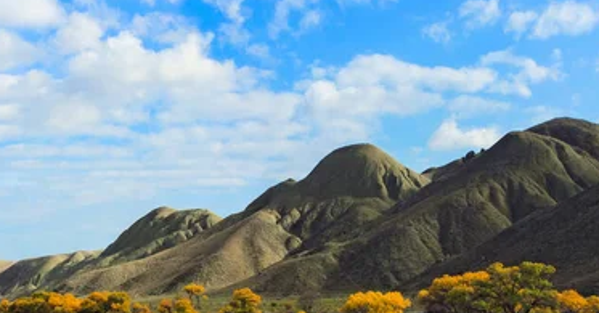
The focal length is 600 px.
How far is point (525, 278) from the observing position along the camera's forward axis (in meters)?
65.6

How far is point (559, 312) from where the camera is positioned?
70.4 metres

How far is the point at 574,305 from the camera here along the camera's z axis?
70697mm

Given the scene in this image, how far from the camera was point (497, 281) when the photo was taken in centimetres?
6810

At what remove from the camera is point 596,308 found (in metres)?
72.9

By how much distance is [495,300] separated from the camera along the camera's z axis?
68250 millimetres
